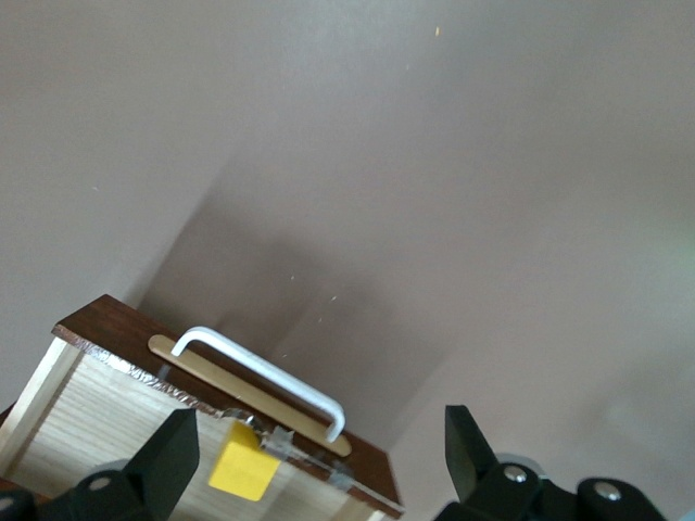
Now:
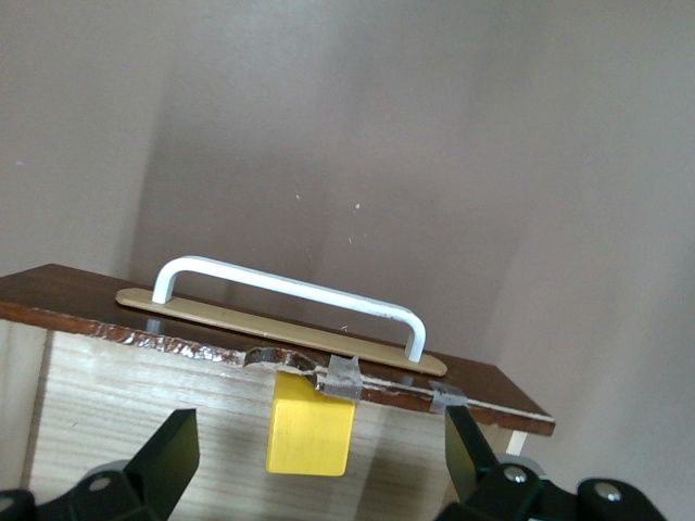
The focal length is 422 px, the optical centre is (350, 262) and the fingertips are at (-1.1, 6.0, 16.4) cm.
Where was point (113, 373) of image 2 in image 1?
[122, 380]
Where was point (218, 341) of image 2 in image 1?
[206, 397]
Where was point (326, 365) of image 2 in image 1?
[271, 432]
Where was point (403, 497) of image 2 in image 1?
out of view
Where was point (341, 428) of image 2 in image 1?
[267, 472]
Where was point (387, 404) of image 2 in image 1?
[301, 468]
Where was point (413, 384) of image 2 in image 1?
[322, 460]
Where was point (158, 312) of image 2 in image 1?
[172, 362]
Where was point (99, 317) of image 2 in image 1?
[130, 355]
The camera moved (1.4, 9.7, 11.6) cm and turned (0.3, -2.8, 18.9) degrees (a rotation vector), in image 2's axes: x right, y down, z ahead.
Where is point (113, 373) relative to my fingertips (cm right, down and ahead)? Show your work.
Same point in image 1: (122, 380)
Lens distortion: small
With the camera's turn undone = (122, 380) rotated by (-0.3, 2.8, -18.9) degrees = (197, 443)
Shift in x = 197 - 113 = 84 px
Pixels from centre = 197 - 350 = -153 px
Depth = (focal length * move right - pixels from centre * move ahead) / shift = (422 * 1.4 - (-153) * 11.6) / 84 = (590.8 - (-1774.8)) / 84 = 2365.6 / 84 = 28.2 cm
Right of the camera: about -16.1 cm
Down from the camera: about 7.5 cm
Offset = (right, down, depth) - fingertips = (-16.1, 7.5, 28.2) - (-1.1, 6.0, 16.4) = (-15.0, 1.5, 11.8) cm
Would closing now pinch that exact spot? no
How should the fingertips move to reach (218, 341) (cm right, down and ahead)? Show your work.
Same point in image 1: (206, 397)
Lens distortion: small
With the camera's turn undone = (206, 397) rotated by (-0.3, 2.8, -18.9) degrees = (279, 433)
Shift in y = 433 - 341 = 92 px
Pixels from centre = 433 - 262 = 171 px
Depth = (focal length * move down - pixels from centre * move ahead) / shift = (422 * 9.7 - 171 * 11.6) / 92 = (4093.4 - 1983.6) / 92 = 2109.8 / 92 = 22.9 cm
Right of the camera = (x - centre x) * depth / focal length = (218 - 350) * 22.9 / 422 = -7.2 cm
Down from the camera = (y - centre y) * depth / focal length = (341 - 262) * 22.9 / 422 = 4.3 cm
Offset = (right, down, depth) - fingertips = (-7.2, 4.3, 22.9) - (-1.1, 6.0, 16.4) = (-6.1, -1.7, 6.5) cm
Would closing now pinch that exact spot? no
